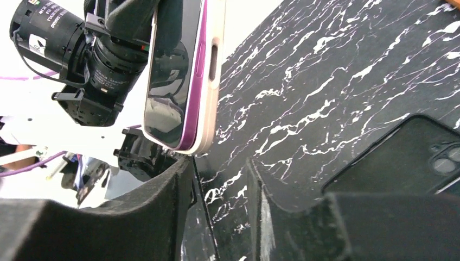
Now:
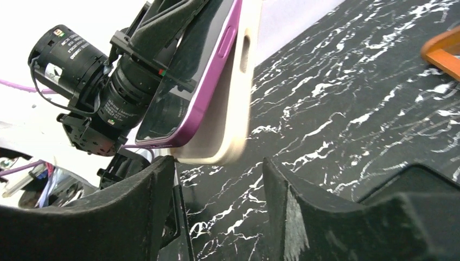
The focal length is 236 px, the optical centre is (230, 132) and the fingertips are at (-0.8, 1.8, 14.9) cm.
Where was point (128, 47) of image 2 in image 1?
[105, 31]
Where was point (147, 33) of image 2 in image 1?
[121, 16]
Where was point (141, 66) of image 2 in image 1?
[123, 46]
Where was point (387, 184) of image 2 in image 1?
[386, 138]
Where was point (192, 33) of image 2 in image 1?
[167, 9]
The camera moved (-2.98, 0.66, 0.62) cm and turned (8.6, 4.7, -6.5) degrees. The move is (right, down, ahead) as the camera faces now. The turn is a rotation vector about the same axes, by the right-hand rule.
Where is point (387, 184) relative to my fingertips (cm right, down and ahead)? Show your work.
Same point in image 1: (386, 138)
Lens distortion: small
With the camera's turn undone = (386, 138) rotated by (-8.6, -4.7, 6.5) degrees = (359, 189)
Shift in x = 359 - 387 = -28 px
Pixels from centre = 359 - 230 = 129 px
Depth = (focal length × move right - pixels from centre × move ahead) / shift = (236 × (-2.98) - 129 × 0.62) / (-28) = (-703.28 - 79.98) / (-28) = -783.26 / (-28) = 28.0 cm
Right of the camera ≈ 18.8 cm
Down from the camera ≈ 6.2 cm
From the fingertips = (right, down, depth) - fingertips = (18.8, 6.2, 28.0) - (-0.8, 1.8, 14.9) = (19.6, 4.4, 13.1) cm
Between the fingers? no
